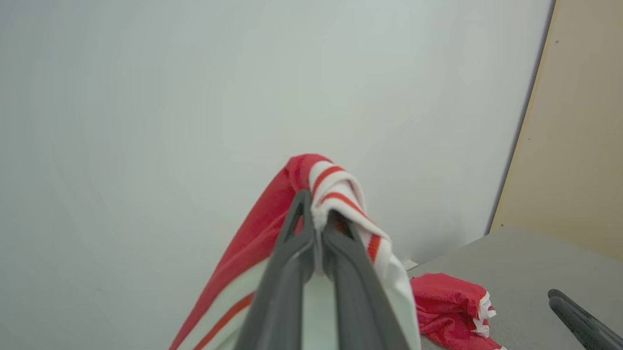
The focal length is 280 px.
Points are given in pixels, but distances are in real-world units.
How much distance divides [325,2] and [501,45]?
953 mm

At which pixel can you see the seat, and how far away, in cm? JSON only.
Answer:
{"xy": [548, 279], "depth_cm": 72.6}

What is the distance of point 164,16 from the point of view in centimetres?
46.2

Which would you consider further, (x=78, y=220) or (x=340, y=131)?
(x=340, y=131)

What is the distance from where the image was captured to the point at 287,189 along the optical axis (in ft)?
0.432

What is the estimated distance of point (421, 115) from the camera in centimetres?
96.5

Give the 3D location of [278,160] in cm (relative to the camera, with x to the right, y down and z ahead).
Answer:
(-7.9, -3.4, 67.3)

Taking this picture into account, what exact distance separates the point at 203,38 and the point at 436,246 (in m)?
1.219

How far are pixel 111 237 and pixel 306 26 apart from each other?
22.84 inches

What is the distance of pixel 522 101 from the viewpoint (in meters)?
1.462

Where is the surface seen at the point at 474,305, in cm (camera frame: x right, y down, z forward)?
(28.9, 23.3, 48.9)

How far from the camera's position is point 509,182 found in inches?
57.05

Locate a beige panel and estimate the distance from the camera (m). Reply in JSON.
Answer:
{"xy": [605, 127], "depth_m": 1.125}

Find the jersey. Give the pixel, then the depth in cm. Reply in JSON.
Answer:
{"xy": [339, 186], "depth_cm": 10.6}

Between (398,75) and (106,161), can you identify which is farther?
(398,75)

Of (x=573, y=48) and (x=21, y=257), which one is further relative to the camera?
(x=573, y=48)

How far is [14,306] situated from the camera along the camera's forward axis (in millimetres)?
429

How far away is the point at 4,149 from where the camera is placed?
38.2cm

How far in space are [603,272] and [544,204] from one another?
2.135 feet

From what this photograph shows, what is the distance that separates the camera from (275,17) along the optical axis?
0.578m
